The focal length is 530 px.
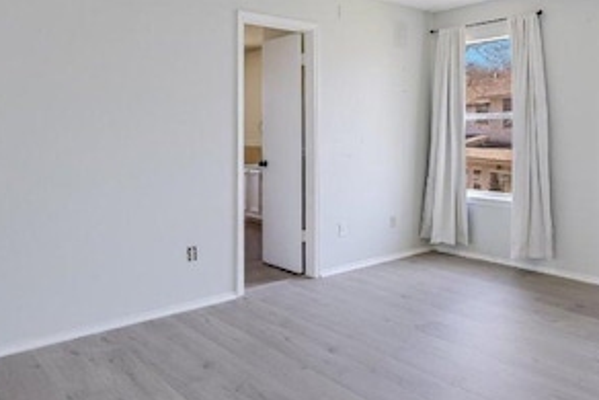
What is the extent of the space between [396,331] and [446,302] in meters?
0.70

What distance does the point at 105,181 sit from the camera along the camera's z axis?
151 inches

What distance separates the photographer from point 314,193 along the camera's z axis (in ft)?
15.9

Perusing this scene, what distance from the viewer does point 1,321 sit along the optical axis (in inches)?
141

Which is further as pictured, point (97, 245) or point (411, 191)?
point (411, 191)

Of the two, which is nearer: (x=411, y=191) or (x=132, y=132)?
(x=132, y=132)

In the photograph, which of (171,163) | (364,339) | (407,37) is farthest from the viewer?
(407,37)

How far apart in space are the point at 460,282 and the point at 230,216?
199 cm

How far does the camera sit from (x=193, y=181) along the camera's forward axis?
419 centimetres

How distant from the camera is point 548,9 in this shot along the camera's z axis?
4330mm

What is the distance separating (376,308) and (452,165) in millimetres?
1939

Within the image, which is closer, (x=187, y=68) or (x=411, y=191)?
(x=187, y=68)

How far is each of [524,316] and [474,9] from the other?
3089 mm

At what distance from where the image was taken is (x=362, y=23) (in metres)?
4.94

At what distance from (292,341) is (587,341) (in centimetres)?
182

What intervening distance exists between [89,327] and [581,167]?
3.89 metres

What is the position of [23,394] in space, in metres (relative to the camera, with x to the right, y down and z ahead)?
(-1.30, 0.93, 3.07)

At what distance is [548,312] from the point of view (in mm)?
3660

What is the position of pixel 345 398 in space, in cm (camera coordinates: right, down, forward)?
(25, 95, 273)

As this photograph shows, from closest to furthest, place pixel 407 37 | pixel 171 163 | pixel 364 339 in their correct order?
1. pixel 364 339
2. pixel 171 163
3. pixel 407 37

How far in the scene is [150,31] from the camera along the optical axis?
3872 millimetres

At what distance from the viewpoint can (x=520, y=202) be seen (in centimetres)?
462

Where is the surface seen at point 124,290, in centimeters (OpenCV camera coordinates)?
(-112, 58, 399)
